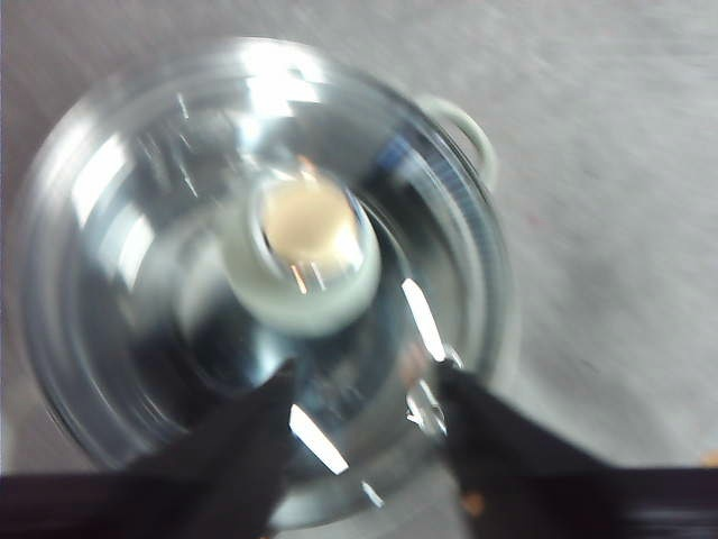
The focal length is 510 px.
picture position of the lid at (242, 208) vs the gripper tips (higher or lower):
higher
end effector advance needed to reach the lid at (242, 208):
10.9 centimetres
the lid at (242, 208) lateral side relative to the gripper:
left
